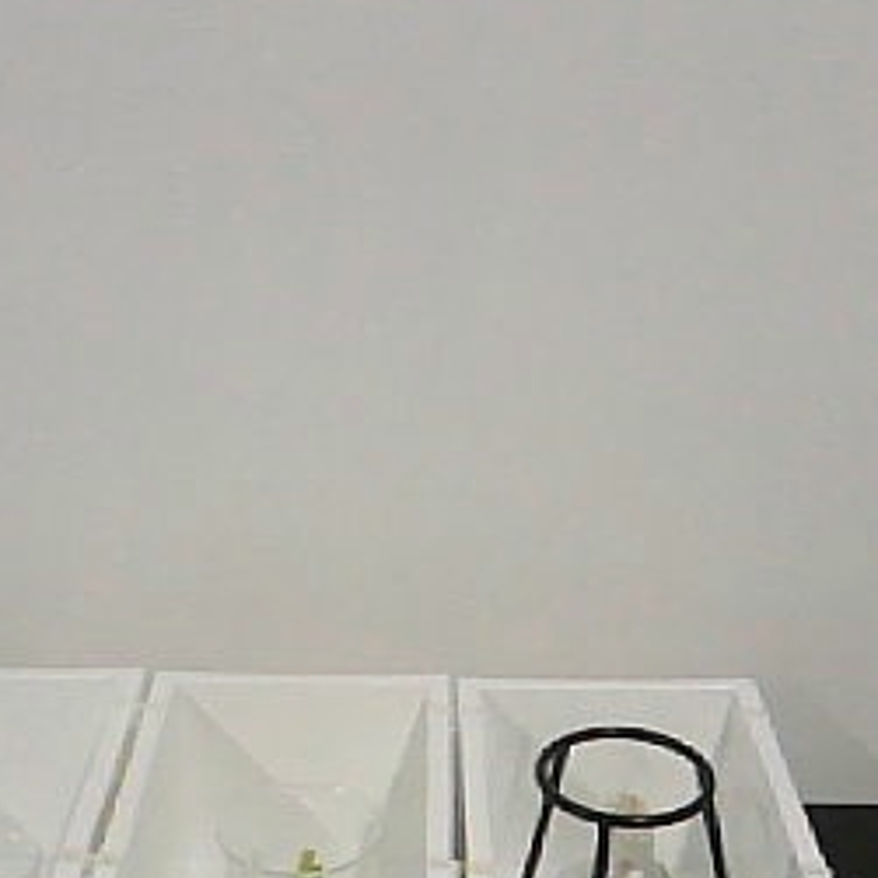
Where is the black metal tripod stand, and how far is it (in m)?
(652, 732), 0.882 m
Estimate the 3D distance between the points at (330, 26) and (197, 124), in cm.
8.0
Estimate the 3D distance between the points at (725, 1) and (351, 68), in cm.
18.0
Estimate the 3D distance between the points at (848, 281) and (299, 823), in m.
0.396
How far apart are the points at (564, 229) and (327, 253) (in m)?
0.120
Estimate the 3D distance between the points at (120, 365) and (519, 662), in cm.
26.8
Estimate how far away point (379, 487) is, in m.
0.918
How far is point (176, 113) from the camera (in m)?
0.838
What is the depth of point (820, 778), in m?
0.979
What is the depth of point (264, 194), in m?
0.854
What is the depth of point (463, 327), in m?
0.880
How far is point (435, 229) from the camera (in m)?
0.859
